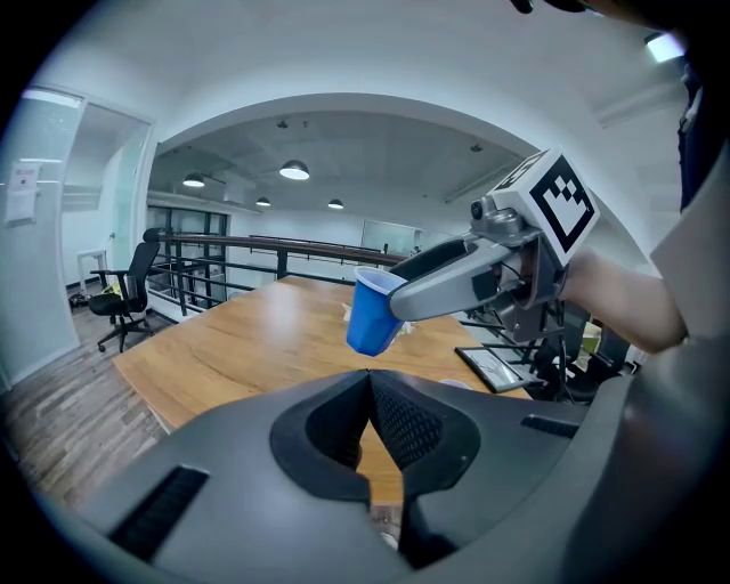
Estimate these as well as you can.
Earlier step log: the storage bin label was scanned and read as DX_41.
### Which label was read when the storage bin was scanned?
The storage bin label was read as DX_41.

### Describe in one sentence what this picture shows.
A wide fisheye view of an office space shows a hand-held gripper with a patterned marker cube holding a blue cup over a wooden table, with another gripper's jaws in the foreground.

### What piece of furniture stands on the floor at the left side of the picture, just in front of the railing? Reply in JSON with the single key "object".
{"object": "black office chair"}

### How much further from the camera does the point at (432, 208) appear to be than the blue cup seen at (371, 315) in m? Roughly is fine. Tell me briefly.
by 5.2 m

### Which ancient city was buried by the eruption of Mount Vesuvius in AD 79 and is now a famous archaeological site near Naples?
The city was Pompeii.

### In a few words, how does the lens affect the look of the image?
Strong fisheye distortion with dark corners.

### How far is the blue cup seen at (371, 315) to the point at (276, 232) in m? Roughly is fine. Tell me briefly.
It comes to 7.1 m.

